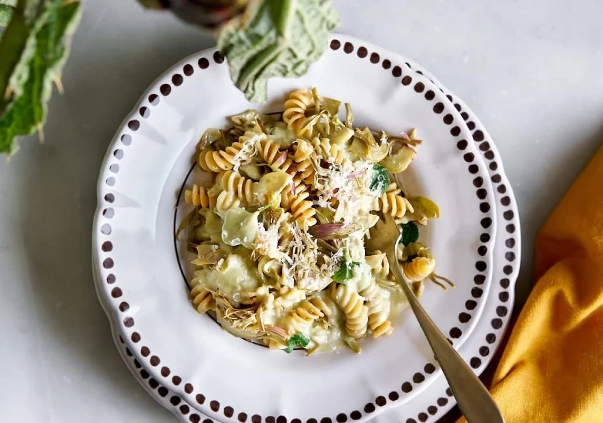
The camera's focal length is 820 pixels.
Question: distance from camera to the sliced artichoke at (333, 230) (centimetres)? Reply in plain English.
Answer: Approximately 50.8 cm.

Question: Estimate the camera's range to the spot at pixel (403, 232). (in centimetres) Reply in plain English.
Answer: Looks like 53.3 cm.

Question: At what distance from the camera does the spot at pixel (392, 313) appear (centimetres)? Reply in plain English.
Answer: Looks like 52.7 cm.

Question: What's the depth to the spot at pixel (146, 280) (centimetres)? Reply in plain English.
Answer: Depth: 49.2 cm.

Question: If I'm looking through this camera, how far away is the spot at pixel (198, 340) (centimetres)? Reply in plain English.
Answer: Estimated at 50.1 cm.

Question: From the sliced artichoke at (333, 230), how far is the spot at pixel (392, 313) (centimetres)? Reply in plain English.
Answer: Straight line: 6.9 cm.

